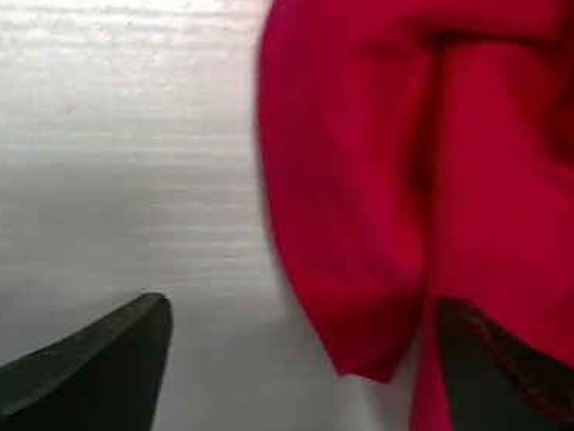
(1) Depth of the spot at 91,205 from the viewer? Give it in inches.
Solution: Approximately 5.9 in.
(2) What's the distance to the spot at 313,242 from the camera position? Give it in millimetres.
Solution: Approximately 157 mm.
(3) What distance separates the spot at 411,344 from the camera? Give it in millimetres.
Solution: Approximately 185 mm.
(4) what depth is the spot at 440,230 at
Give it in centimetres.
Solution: Approximately 14.8 cm.
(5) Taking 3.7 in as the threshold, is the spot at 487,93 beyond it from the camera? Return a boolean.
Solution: True
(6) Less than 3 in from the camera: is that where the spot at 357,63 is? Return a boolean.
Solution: False
